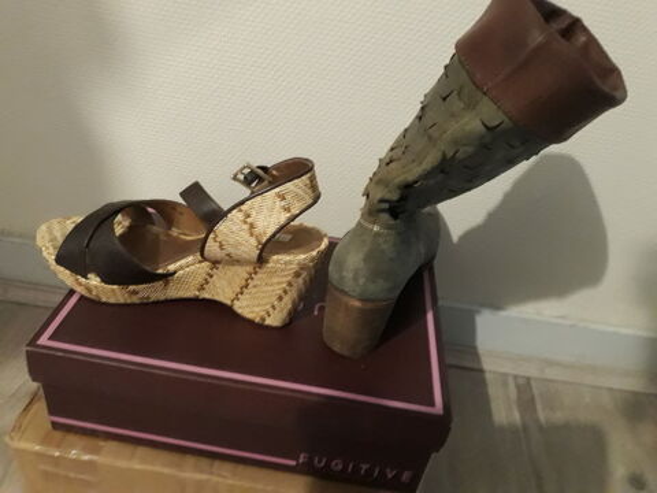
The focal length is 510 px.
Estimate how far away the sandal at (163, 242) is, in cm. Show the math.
Edge pixels: (35, 242), (320, 197)
Actual span ≈ 23.5 cm
Span in the image = sqrt((320 - 35)^2 + (242 - 197)^2) = 289 px
Distance from the camera = focal length * actual span / span in the image = 510 * 23.5 / 289 = 41.5 cm
